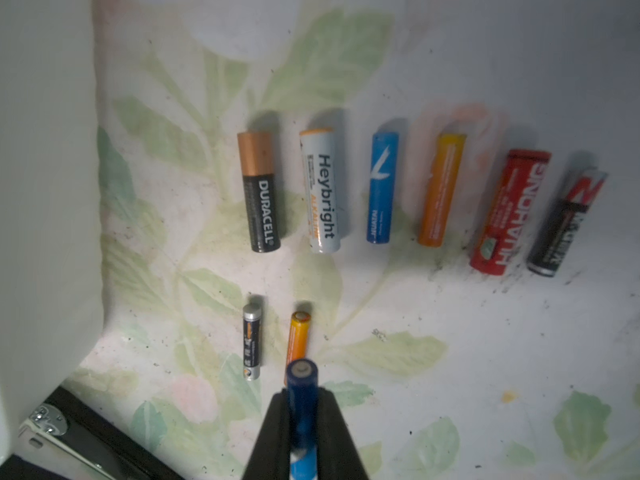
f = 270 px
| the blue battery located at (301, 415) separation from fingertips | 1.1 centimetres |
